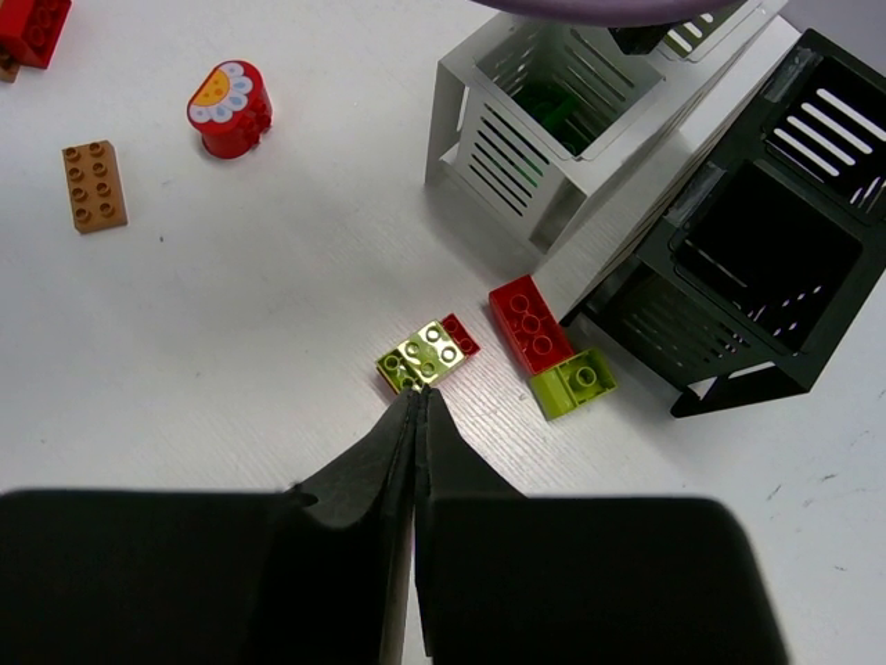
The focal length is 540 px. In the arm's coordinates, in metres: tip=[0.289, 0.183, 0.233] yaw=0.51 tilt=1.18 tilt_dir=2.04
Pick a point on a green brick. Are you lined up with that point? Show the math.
Green brick: pixel (579, 380)
Spot straight below the gripper: (403, 459)
Error right in the picture ≈ 0.115 m
Error up in the picture ≈ 0.050 m
Picture right, in the arm's axes = (cos(yaw), sin(yaw)) = (cos(0.51), sin(0.51)) = (0.873, 0.488)
Picture up, in the arm's axes = (-sin(yaw), cos(yaw)) = (-0.488, 0.873)
Move = error right × picture right + error up × picture up = 0.115 × (0.873, 0.488) + 0.050 × (-0.488, 0.873) = (0.076, 0.100) m
Goal = tip + move = (0.289, 0.183) + (0.076, 0.100) = (0.365, 0.283) m
Distance to move = √(0.076² + 0.100²) = 0.126 m
Lined up (within 0.02 m)? 0.126 ≥ 0.02, so no
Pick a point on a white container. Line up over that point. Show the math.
White container: pixel (543, 180)
Spot straight below the gripper: (403, 459)
Error right in the picture ≈ 0.074 m
Error up in the picture ≈ 0.149 m
Picture right, in the arm's axes = (cos(yaw), sin(yaw)) = (cos(0.51), sin(0.51)) = (0.873, 0.488)
Picture up, in the arm's axes = (-sin(yaw), cos(yaw)) = (-0.488, 0.873)
Move = error right × picture right + error up × picture up = 0.074 × (0.873, 0.488) + 0.149 × (-0.488, 0.873) = (-0.008, 0.166) m
Goal = tip + move = (0.289, 0.183) + (-0.008, 0.166) = (0.281, 0.349) m
Distance to move = √((-0.008)² + 0.166²) = 0.166 m
Already lined up (within 0.02 m)? 0.166 ≥ 0.02, so no
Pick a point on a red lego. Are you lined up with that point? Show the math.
Red lego: pixel (536, 338)
Spot straight below the gripper: (403, 459)
Error right in the picture ≈ 0.087 m
Error up in the picture ≈ 0.078 m
Picture right, in the arm's axes = (cos(yaw), sin(yaw)) = (cos(0.51), sin(0.51)) = (0.873, 0.488)
Picture up, in the arm's axes = (-sin(yaw), cos(yaw)) = (-0.488, 0.873)
Move = error right × picture right + error up × picture up = 0.087 × (0.873, 0.488) + 0.078 × (-0.488, 0.873) = (0.038, 0.111) m
Goal = tip + move = (0.289, 0.183) + (0.038, 0.111) = (0.327, 0.294) m
Distance to move = √(0.038² + 0.111²) = 0.117 m
Lined up (within 0.02 m)? 0.117 ≥ 0.02, so no
